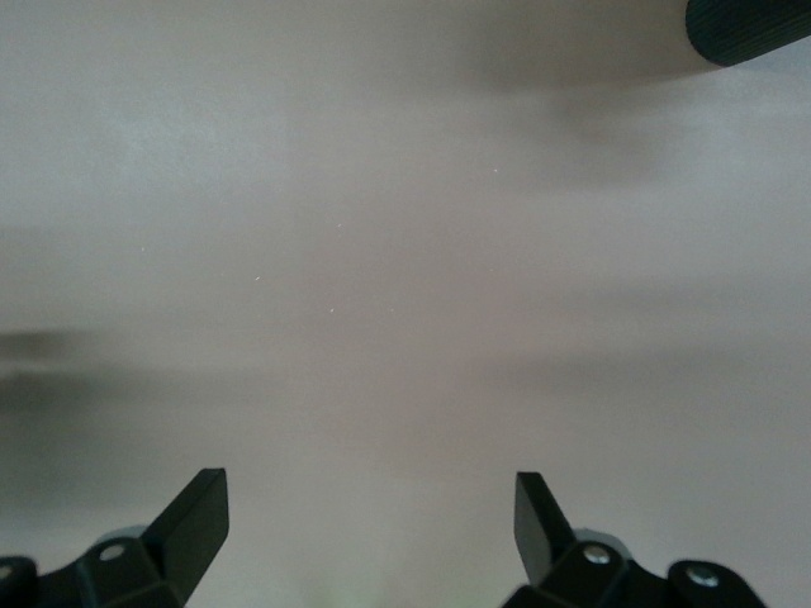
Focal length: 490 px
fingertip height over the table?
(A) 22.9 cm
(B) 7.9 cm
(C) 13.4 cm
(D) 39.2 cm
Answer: (D) 39.2 cm
